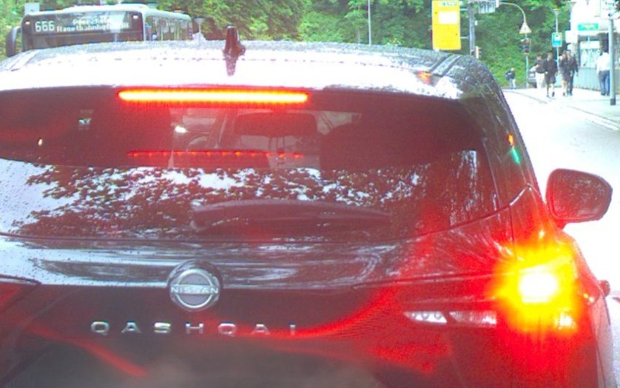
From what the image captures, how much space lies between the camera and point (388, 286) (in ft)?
16.9

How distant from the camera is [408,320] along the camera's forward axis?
17.0 feet

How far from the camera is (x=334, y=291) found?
203 inches

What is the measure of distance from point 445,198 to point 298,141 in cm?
32

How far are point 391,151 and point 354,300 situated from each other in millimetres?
309

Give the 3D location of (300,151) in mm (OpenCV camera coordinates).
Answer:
(-20, -86, 5190)

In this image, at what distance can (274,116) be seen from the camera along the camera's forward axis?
17.8 feet

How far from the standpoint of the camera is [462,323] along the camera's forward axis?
5206mm

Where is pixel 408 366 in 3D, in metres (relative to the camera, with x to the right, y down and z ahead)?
(0.20, 0.35, 5.13)

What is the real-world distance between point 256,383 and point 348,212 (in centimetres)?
42

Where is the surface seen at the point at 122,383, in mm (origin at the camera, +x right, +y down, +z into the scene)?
(-378, 380, 5165)

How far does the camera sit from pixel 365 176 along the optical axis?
5.41m

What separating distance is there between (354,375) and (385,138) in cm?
51

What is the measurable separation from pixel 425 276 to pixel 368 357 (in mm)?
203

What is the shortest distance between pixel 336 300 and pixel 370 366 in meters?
0.15

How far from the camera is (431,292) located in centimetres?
521

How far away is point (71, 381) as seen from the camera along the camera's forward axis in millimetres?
5235

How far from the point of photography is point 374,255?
522 cm
